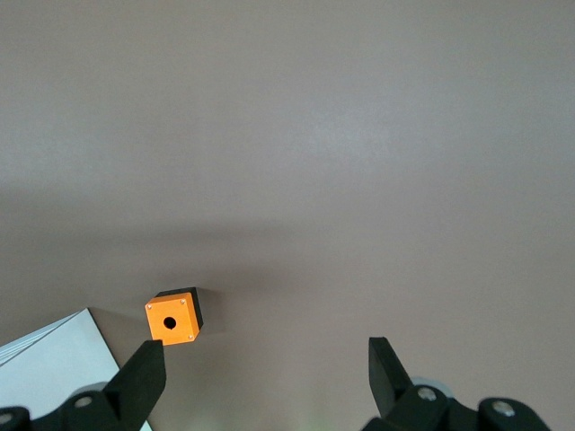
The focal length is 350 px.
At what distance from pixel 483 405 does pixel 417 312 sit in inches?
23.46

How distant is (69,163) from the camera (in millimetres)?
625

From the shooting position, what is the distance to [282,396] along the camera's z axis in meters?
0.676

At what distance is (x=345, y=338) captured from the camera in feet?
2.158

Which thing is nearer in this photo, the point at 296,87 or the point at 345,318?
the point at 296,87

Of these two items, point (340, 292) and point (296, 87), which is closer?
point (296, 87)

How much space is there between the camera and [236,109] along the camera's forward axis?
0.607 m

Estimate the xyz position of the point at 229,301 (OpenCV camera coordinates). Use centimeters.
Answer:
(-11.3, 15.8, 65.3)

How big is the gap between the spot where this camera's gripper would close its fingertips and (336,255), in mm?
483

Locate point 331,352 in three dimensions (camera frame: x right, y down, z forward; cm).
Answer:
(7.9, 25.9, 66.2)

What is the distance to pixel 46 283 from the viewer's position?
0.653m

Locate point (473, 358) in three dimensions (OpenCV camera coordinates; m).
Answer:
(0.352, 0.271, 0.658)

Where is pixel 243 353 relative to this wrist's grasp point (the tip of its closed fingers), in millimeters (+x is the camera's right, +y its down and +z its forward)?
(-77, 203, 502)

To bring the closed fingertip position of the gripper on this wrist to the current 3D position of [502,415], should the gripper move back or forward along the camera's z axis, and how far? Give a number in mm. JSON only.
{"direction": "back", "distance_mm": 72}

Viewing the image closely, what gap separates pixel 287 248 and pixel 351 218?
5.07 inches

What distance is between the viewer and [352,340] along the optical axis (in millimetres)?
658

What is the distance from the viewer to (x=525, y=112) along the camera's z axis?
23.53 inches

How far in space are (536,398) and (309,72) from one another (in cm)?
74.9

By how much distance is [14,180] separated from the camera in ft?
2.066

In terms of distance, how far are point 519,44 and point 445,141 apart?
0.199m

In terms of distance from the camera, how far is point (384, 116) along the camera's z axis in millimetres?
603

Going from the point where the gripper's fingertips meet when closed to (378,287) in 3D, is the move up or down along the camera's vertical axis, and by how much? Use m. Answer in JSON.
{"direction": "down", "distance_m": 0.072}

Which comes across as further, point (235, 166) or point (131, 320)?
point (131, 320)

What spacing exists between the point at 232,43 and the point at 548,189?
0.613m

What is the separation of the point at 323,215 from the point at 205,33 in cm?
37.4
